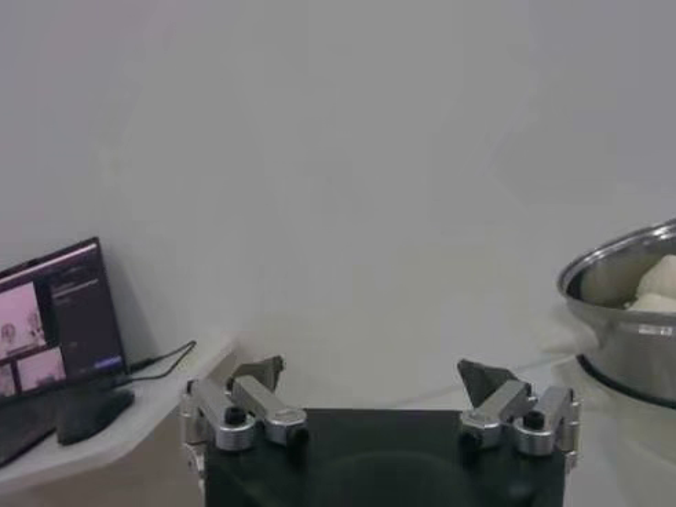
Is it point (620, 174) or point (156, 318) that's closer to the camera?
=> Point (620, 174), it seems.
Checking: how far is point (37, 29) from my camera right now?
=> Approximately 0.83m.
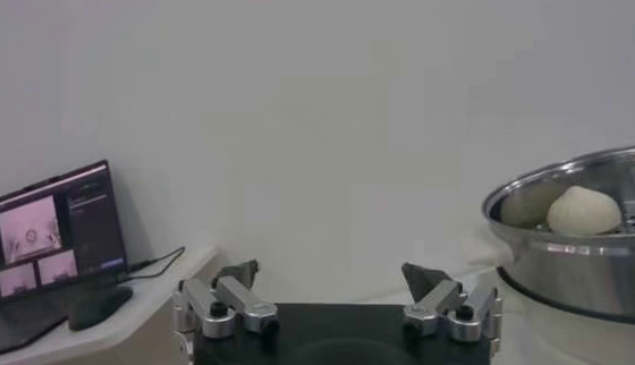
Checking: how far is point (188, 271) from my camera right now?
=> Approximately 0.70m.
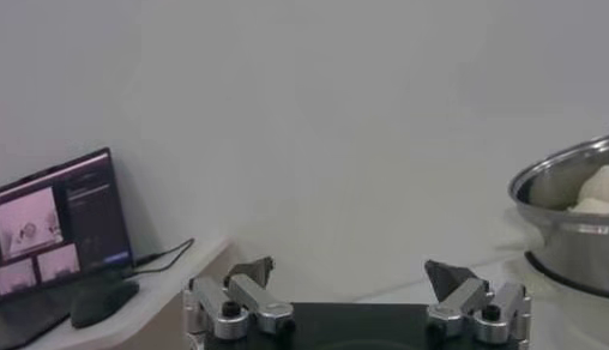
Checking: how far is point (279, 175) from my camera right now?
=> Approximately 0.80m.
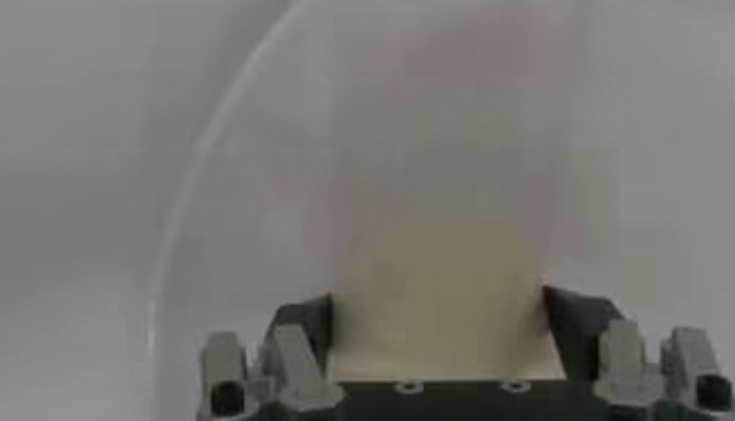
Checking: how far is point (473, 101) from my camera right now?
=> Approximately 0.24m.
